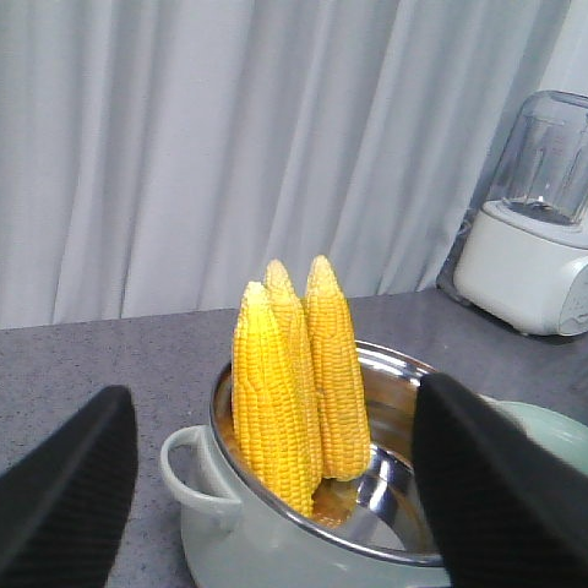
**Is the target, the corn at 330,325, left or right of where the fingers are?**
right

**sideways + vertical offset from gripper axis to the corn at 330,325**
5.2 cm right, then 15.1 cm down.

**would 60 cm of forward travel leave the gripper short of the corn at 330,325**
No.

